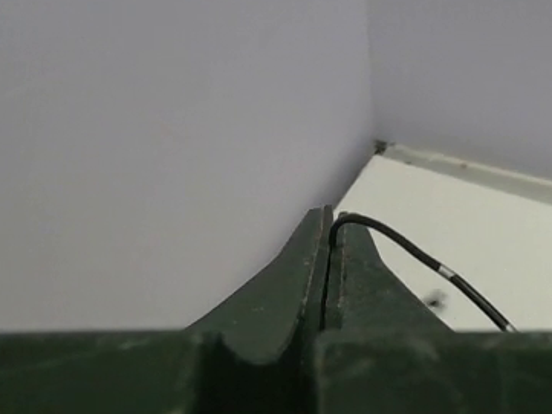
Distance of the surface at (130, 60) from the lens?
About 359 millimetres.

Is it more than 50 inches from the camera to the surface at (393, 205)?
No.

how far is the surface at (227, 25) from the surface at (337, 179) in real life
309 millimetres or so.

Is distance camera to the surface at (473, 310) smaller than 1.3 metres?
Yes.

